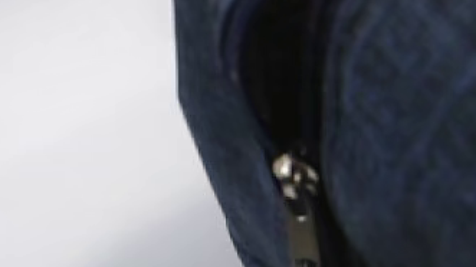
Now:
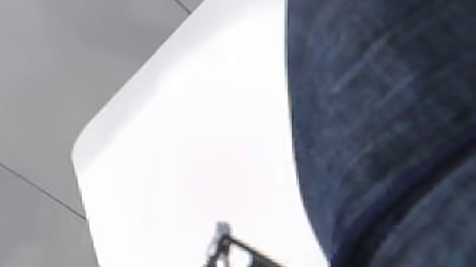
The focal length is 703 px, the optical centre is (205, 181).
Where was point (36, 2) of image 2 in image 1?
out of view
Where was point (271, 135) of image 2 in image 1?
[72, 74]
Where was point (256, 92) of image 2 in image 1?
[74, 31]
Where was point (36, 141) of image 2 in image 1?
out of view
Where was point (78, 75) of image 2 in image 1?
out of view
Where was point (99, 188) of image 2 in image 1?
out of view
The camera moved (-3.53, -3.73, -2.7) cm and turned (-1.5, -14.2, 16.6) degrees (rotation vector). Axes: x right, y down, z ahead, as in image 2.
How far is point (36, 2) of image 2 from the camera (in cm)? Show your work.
In image 1: out of view, so can't triangulate
Depth by eye ≈ 113.4 cm
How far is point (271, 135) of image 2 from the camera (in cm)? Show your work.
In image 1: (72, 74)
Lens distortion: small
Without the rotation = (72, 74) rotated by (1.5, 14.2, -16.6) degrees = (218, 75)
Shift in y = 75 - 135 = -60 px
Pixels from centre = 75 - 181 = -106 px
Depth = (focal length * move down - pixels from centre * move ahead) / shift = (703 * (-3.73) - (-106) * (-2.7)) / (-60) = (-2622.19 - 286.2) / (-60) = -2908.39 / (-60) = 48.5 cm
